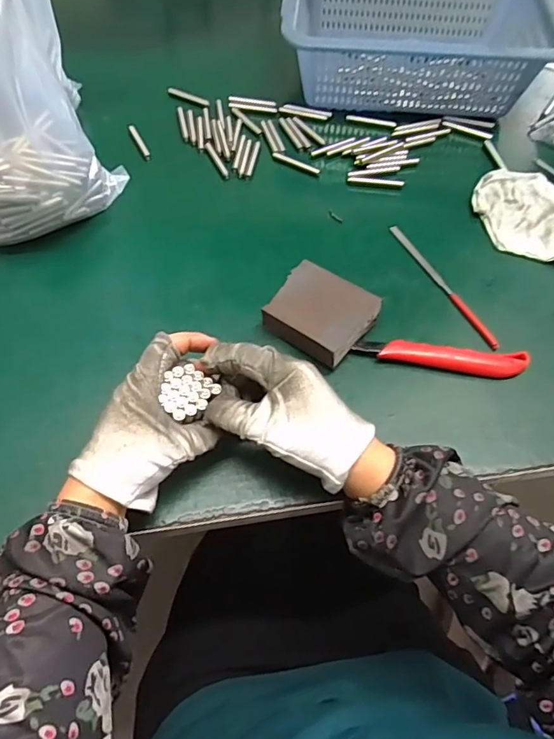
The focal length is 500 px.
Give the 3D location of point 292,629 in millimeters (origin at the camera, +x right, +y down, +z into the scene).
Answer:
(16, 264, 514)

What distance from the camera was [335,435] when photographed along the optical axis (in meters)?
0.319

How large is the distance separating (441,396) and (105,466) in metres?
0.258

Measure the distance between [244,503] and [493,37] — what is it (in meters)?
0.695

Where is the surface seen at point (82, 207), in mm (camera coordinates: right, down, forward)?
(-190, -158, 480)

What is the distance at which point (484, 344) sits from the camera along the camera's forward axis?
17.07 inches

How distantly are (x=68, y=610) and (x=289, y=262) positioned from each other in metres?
0.336

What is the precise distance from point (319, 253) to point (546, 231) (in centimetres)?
22.8

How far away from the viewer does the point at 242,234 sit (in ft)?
1.631

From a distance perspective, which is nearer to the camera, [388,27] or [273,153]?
[273,153]

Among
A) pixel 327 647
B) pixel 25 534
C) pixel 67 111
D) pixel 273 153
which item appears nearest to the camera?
pixel 25 534

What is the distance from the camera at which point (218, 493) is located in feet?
1.182

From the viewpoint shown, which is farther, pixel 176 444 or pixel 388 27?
pixel 388 27

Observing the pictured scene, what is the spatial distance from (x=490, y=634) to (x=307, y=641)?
0.243 m

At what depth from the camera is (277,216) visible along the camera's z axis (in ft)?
1.667

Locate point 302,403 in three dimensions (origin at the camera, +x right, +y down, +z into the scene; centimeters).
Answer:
(1.6, 2.2, 31.8)

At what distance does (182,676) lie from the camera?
0.471 metres

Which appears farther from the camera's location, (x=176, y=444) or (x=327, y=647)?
(x=327, y=647)

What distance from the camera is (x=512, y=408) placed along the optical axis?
1.330 feet

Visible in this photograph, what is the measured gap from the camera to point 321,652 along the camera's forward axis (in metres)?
0.502

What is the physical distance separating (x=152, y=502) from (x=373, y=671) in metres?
0.252

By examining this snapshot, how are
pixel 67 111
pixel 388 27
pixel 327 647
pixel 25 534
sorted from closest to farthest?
pixel 25 534, pixel 67 111, pixel 327 647, pixel 388 27

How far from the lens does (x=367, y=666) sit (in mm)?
440
